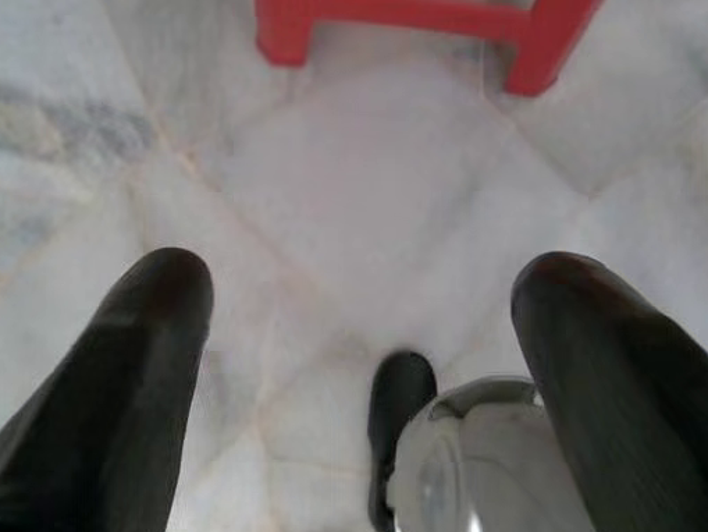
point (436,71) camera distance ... 656 mm.
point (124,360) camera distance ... 67 mm.
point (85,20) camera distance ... 637 mm.
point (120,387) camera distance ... 63 mm.
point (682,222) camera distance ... 669 mm.
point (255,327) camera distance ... 618 mm.
